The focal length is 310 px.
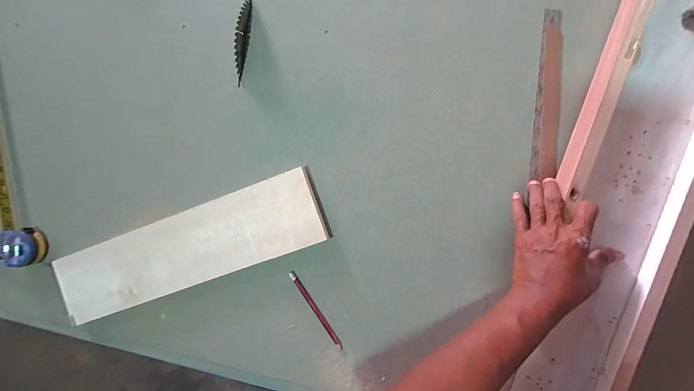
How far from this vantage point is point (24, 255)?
595 mm

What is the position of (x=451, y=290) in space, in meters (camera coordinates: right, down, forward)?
(0.159, 0.145, 0.477)

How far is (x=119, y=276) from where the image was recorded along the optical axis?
0.55m

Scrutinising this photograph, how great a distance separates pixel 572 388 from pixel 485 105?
41.1 cm

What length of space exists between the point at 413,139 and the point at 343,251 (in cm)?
20.7

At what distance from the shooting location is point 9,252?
58.7 cm

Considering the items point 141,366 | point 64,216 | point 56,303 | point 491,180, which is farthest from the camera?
point 141,366

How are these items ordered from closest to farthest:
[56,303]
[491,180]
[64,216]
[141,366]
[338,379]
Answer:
[491,180], [338,379], [56,303], [64,216], [141,366]

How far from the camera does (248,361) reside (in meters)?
0.54

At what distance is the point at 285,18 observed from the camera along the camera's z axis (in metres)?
0.50

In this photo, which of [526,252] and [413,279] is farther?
[413,279]

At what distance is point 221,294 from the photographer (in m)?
0.54

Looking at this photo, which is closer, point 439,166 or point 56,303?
point 439,166

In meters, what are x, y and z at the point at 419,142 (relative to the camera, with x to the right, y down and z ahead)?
(0.111, -0.081, 0.478)

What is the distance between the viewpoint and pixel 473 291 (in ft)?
1.54

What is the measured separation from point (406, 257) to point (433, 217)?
0.07m

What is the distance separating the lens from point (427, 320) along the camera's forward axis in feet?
1.58

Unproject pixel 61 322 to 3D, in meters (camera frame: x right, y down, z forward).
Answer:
(-0.588, 0.261, 0.642)

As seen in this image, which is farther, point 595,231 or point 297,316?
point 297,316

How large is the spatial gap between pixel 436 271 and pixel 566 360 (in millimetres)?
201

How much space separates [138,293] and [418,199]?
51.0cm

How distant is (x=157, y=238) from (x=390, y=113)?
1.472 ft

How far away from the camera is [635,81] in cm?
41.3
